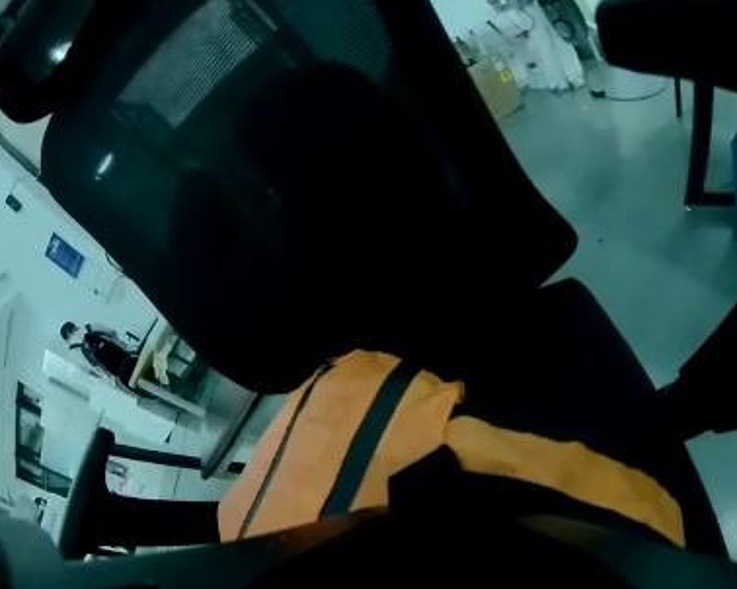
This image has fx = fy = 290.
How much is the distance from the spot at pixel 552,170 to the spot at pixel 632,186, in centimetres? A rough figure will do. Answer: Roughly 44 centimetres.
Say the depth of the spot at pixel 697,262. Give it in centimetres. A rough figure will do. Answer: Its depth is about 49 centimetres.
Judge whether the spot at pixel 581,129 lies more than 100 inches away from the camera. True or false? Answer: false
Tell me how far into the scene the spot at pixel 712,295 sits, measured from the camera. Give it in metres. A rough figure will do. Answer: Roughly 0.42 metres from the viewpoint.
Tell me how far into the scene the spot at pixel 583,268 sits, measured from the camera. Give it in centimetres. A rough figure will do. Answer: Depth: 76 centimetres.
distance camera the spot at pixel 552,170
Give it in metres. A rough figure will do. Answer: Close to 1.21 metres.
